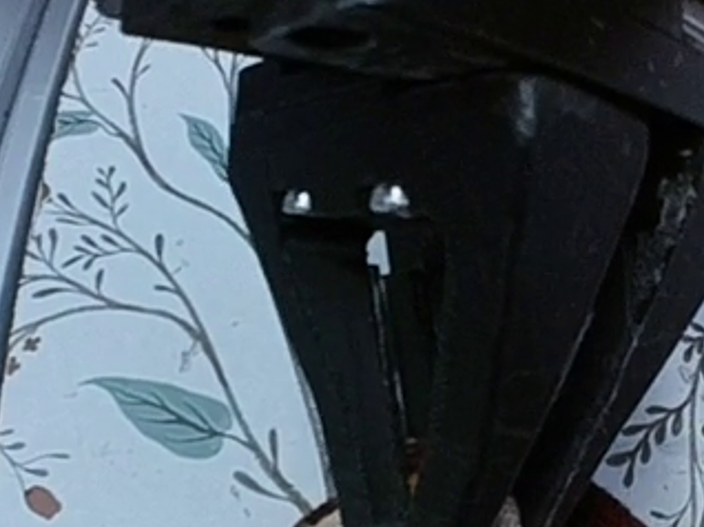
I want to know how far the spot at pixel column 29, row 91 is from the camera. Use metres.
0.214 metres

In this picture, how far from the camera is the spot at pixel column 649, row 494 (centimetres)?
14.9 centimetres

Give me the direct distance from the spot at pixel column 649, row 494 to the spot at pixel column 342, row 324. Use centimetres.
8.7 centimetres

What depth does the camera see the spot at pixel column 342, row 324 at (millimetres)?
110 millimetres

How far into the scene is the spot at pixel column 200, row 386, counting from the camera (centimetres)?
15.8 centimetres

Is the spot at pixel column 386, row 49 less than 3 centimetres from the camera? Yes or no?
No

